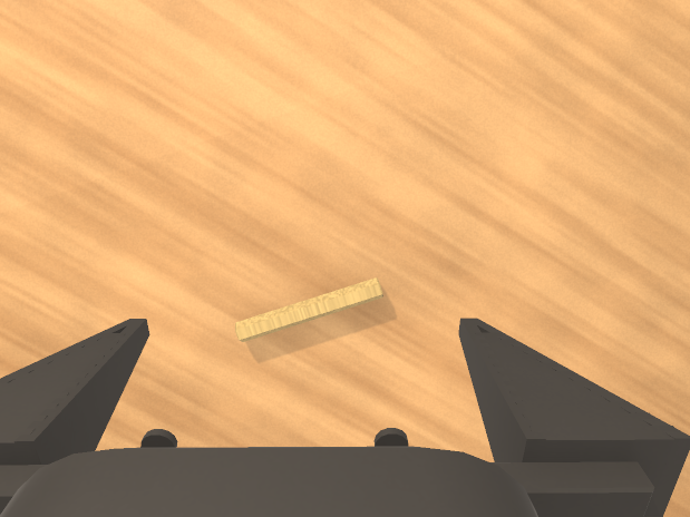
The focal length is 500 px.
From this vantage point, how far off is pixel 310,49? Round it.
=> Pixel 310,49 sits about 0.17 metres away.
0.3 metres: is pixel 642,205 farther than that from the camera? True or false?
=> False
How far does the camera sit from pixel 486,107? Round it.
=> It's roughly 0.18 metres from the lens.
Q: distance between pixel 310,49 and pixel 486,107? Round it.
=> They're about 0.07 metres apart.
